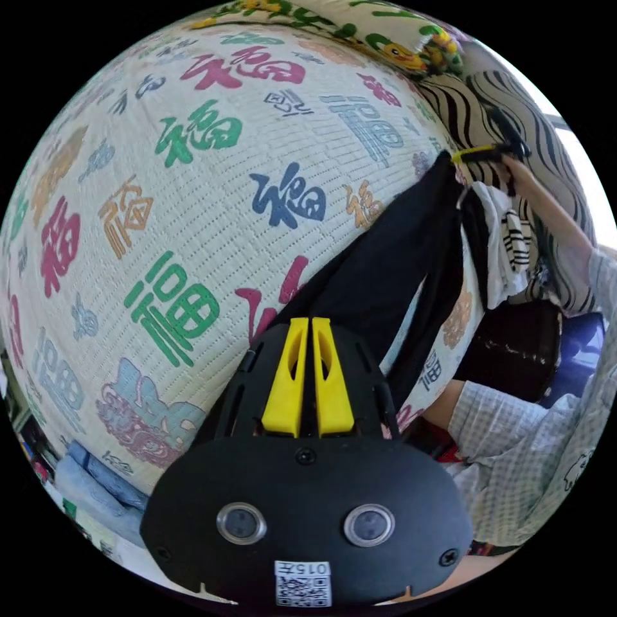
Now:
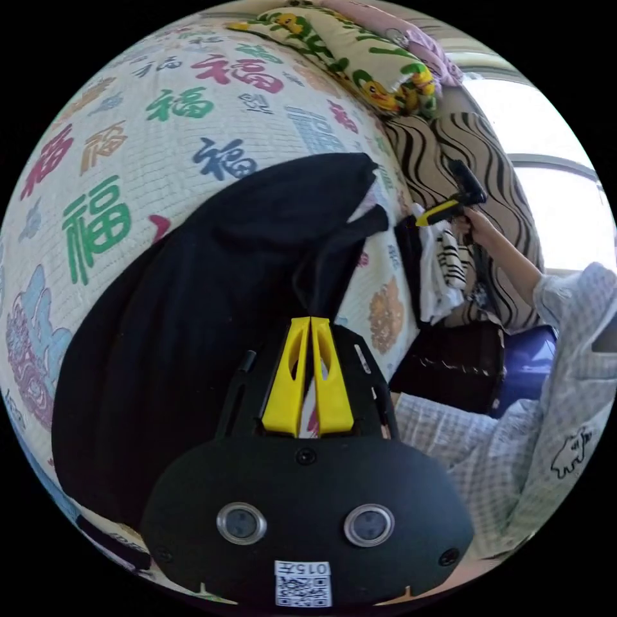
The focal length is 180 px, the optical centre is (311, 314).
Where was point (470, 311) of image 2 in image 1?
[533, 288]
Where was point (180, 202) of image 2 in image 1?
[262, 268]
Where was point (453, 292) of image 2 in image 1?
[518, 278]
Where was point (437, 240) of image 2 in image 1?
[502, 222]
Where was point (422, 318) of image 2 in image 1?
[489, 306]
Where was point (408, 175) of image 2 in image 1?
[459, 142]
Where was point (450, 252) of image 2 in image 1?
[515, 237]
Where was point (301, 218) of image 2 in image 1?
[383, 249]
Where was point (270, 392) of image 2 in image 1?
on the gripper
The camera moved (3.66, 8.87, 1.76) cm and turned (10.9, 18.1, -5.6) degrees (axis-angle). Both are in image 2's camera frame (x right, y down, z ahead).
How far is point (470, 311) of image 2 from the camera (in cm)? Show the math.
In image 1: (533, 288)
Lens distortion: too large to triangulate
Estimated depth ≈ 62.1 cm
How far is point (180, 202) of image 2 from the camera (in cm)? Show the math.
In image 1: (262, 268)
Lens distortion: too large to triangulate
Estimated depth ≈ 12.7 cm
